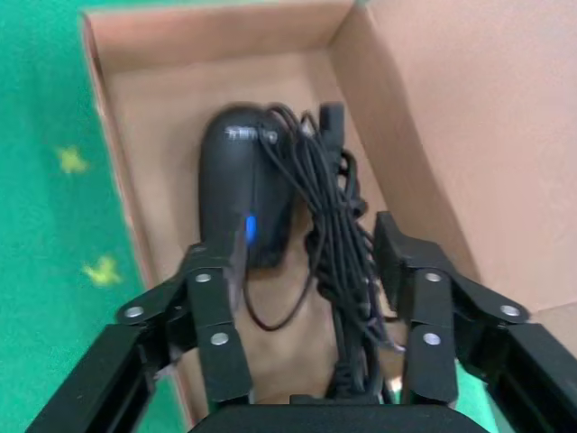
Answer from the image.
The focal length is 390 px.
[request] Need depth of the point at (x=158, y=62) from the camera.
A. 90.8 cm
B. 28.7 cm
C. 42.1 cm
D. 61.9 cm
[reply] B. 28.7 cm
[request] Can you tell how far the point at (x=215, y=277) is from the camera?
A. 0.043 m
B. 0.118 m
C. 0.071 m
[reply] B. 0.118 m
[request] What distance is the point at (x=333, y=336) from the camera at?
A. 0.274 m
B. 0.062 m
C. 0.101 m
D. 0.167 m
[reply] A. 0.274 m
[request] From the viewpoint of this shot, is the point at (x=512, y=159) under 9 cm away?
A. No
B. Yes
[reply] A. No
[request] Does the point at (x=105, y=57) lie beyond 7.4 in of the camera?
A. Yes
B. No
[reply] A. Yes
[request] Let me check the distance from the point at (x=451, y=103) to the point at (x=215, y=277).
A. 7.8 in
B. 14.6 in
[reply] A. 7.8 in
